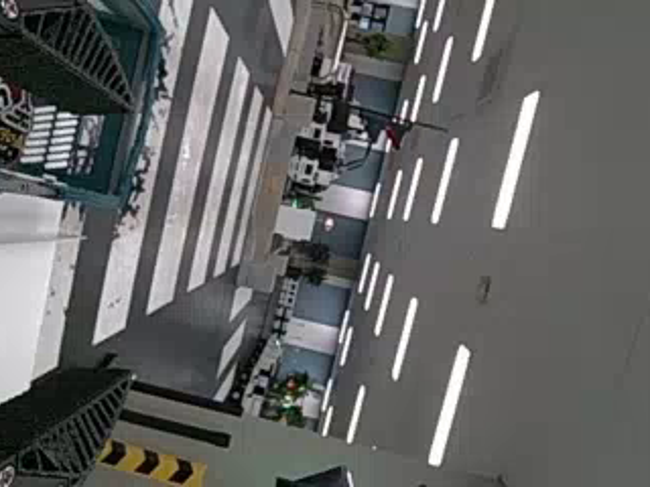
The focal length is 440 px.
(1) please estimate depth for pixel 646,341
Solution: approx. 7.0 ft
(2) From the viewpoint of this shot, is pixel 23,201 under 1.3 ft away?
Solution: no
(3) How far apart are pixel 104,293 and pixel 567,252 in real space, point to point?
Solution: approx. 9.5 ft
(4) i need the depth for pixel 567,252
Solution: approx. 9.8 ft
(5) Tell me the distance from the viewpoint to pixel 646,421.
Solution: approx. 6.6 ft
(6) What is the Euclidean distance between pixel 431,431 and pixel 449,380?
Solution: approx. 1.9 ft
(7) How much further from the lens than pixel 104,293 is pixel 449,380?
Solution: approx. 6.8 ft
